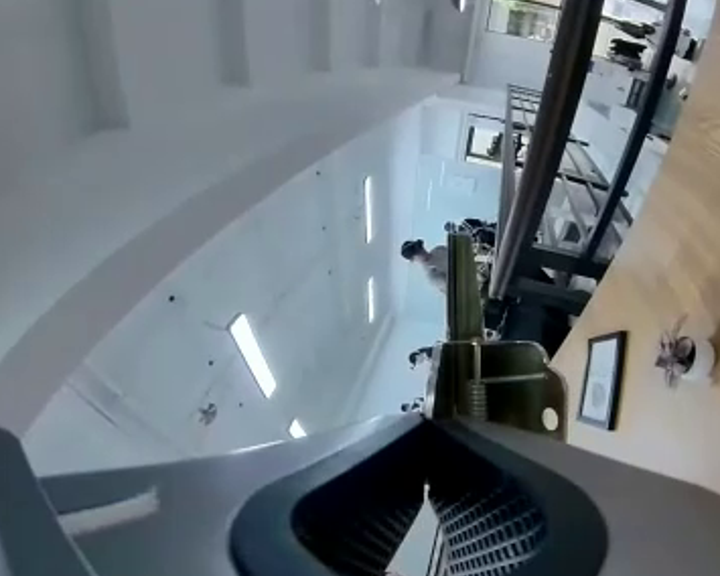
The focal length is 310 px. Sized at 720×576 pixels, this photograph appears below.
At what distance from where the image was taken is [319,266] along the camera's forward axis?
5.958 metres

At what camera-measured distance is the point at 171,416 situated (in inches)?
125.88

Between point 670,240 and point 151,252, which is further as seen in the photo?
point 151,252

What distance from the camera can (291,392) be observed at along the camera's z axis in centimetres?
572.3

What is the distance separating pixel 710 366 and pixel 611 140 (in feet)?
9.818

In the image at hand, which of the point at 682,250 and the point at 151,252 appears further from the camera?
the point at 151,252

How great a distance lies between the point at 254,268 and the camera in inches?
167.43

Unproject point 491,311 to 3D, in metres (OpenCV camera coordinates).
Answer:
(0.532, 0.100, 1.170)

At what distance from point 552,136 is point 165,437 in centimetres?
416.0

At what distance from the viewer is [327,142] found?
204.3cm

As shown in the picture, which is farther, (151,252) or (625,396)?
(151,252)

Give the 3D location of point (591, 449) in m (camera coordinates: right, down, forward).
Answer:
(0.469, 0.357, 0.491)

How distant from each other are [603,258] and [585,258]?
7.4cm

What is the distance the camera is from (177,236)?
1.170m

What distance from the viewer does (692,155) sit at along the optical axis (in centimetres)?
30.6

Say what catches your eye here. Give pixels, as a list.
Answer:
- clip (487, 372)

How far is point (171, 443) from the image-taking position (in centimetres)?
317.2

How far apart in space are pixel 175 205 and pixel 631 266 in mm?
1474
